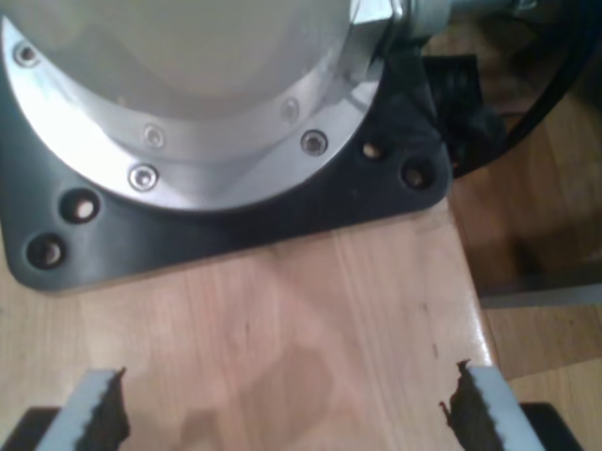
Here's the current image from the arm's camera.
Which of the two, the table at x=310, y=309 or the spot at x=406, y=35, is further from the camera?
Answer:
My answer is the table at x=310, y=309.
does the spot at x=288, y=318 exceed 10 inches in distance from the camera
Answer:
No
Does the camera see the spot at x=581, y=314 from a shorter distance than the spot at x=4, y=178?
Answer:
No
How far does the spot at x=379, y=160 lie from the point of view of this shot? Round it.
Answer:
7 inches from the camera.
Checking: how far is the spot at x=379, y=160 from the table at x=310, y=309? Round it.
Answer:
Straight line: 2 inches.
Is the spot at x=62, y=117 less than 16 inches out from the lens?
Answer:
Yes
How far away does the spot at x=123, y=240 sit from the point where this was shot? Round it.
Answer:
About 7 inches.
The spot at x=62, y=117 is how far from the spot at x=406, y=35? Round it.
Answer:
4 inches or so.
